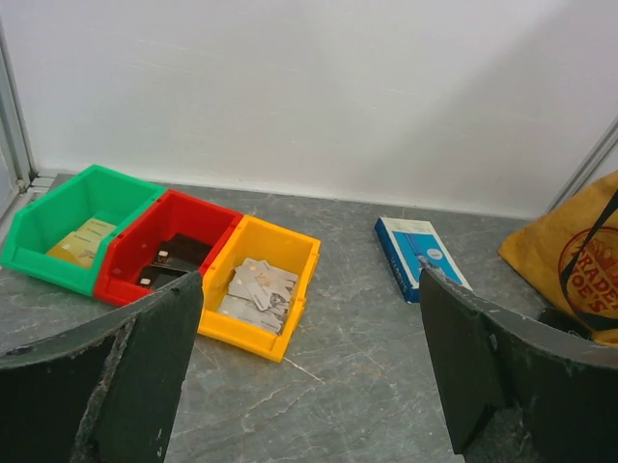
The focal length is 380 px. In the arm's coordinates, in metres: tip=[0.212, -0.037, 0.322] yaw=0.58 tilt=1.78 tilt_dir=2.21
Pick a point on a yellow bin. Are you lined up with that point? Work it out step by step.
Yellow bin: at (242, 333)
Where the gripper would land if lowered straight down: below the picture
Offset right in the picture ≈ -0.019 m
Offset up in the picture ≈ 0.177 m
Picture right, in the arm's axes = (cos(yaw), sin(yaw)) = (cos(0.58), sin(0.58)) = (0.836, 0.548)
Picture up, in the arm's axes = (-sin(yaw), cos(yaw)) = (-0.548, 0.836)
Move = offset right × picture right + offset up × picture up = -0.019 × (0.836, 0.548) + 0.177 × (-0.548, 0.836) = (-0.113, 0.138) m
New position = tip + move = (0.212, -0.037) + (-0.113, 0.138) = (0.099, 0.101) m
Distance to move = √((-0.113)² + 0.138²) = 0.178 m
Lined up (within 0.02 m)? 0.178 ≥ 0.02, so no
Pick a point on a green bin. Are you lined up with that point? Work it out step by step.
Green bin: at (43, 261)
Where the gripper would land if lowered straight down: below the picture
Offset right in the picture ≈ -0.269 m
Offset up in the picture ≈ 0.231 m
Picture right, in the arm's axes = (cos(yaw), sin(yaw)) = (cos(0.58), sin(0.58)) = (0.836, 0.548)
Picture up, in the arm's axes = (-sin(yaw), cos(yaw)) = (-0.548, 0.836)
Move = offset right × picture right + offset up × picture up = -0.269 × (0.836, 0.548) + 0.231 × (-0.548, 0.836) = (-0.351, 0.046) m
New position = tip + move = (0.212, -0.037) + (-0.351, 0.046) = (-0.139, 0.009) m
Distance to move = √((-0.351)² + 0.046²) = 0.354 m
Lined up (within 0.02 m)? 0.354 ≥ 0.02, so no
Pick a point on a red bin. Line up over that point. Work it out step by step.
Red bin: at (136, 242)
Where the gripper would land if lowered straight down: below the picture
Offset right in the picture ≈ -0.179 m
Offset up in the picture ≈ 0.283 m
Picture right, in the arm's axes = (cos(yaw), sin(yaw)) = (cos(0.58), sin(0.58)) = (0.836, 0.548)
Picture up, in the arm's axes = (-sin(yaw), cos(yaw)) = (-0.548, 0.836)
Move = offset right × picture right + offset up × picture up = -0.179 × (0.836, 0.548) + 0.283 × (-0.548, 0.836) = (-0.305, 0.138) m
New position = tip + move = (0.212, -0.037) + (-0.305, 0.138) = (-0.093, 0.101) m
Distance to move = √((-0.305)² + 0.138²) = 0.335 m
Already lined up (within 0.02 m)? 0.335 ≥ 0.02, so no
